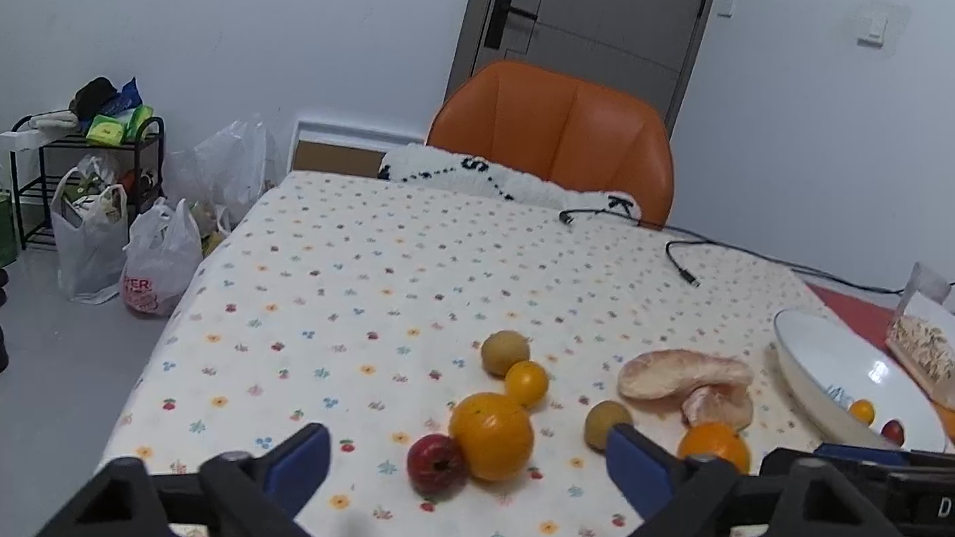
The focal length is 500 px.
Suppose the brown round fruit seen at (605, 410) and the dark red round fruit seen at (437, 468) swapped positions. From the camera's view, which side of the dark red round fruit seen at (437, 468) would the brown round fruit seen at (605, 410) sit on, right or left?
Left
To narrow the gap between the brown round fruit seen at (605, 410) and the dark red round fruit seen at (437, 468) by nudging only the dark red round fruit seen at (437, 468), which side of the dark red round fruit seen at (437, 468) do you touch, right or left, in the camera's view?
Left
